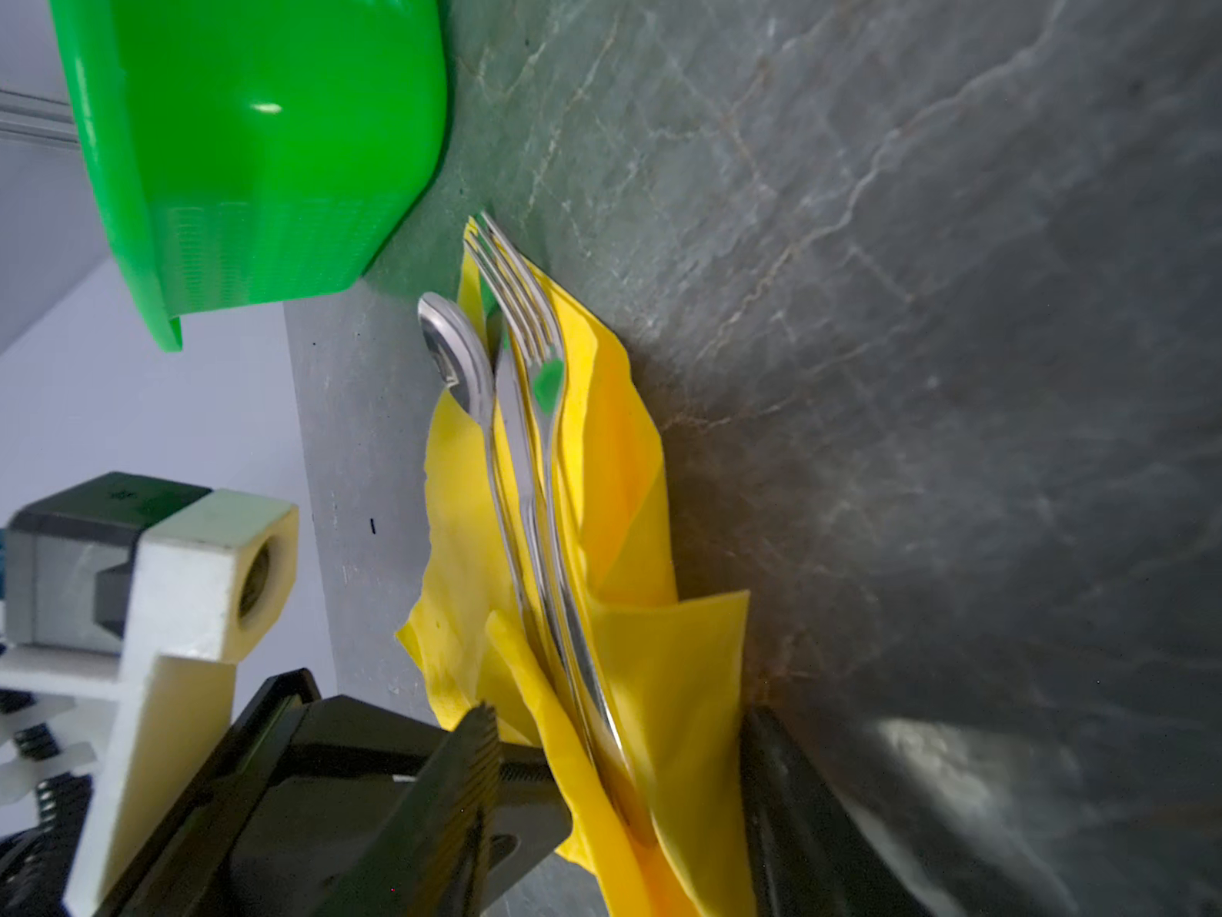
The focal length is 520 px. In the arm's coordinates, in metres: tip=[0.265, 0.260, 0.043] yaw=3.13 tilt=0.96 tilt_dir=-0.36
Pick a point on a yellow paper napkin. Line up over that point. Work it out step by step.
Yellow paper napkin: pixel (699, 883)
Where the gripper would land: (631, 724)
Error right in the image: about 0.015 m
Error up in the image: about -0.022 m
Image right, in the arm's axes = (cos(yaw), sin(yaw)) = (cos(3.13), sin(3.13)) = (-1.000, 0.012)
Image up, in the arm's axes = (-sin(yaw), cos(yaw)) = (-0.012, -1.000)
Move = error right * image right + error up * image up = 0.015 * (-1.000, 0.012) + (-0.022) * (-0.012, -1.000) = (-0.015, 0.022) m
Goal = tip + move = (0.265, 0.260) + (-0.015, 0.022) = (0.250, 0.282) m
Length of the move = sqrt((-0.015)^2 + 0.022^2) = 0.027 m
Already lined up (within 0.02 m)? 0.027 >= 0.02, so no
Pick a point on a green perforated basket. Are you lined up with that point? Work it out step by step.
Green perforated basket: pixel (258, 110)
Where the gripper would land: (631, 724)
Error right in the image: about -0.122 m
Error up in the image: about 0.126 m
Image right, in the arm's axes = (cos(yaw), sin(yaw)) = (cos(3.13), sin(3.13)) = (-1.000, 0.012)
Image up, in the arm's axes = (-sin(yaw), cos(yaw)) = (-0.012, -1.000)
Move = error right * image right + error up * image up = -0.122 * (-1.000, 0.012) + 0.126 * (-0.012, -1.000) = (0.120, -0.127) m
Goal = tip + move = (0.265, 0.260) + (0.120, -0.127) = (0.385, 0.133) m
Length of the move = sqrt(0.120^2 + (-0.127)^2) = 0.175 m
Lined up (within 0.02 m)? 0.175 >= 0.02, so no
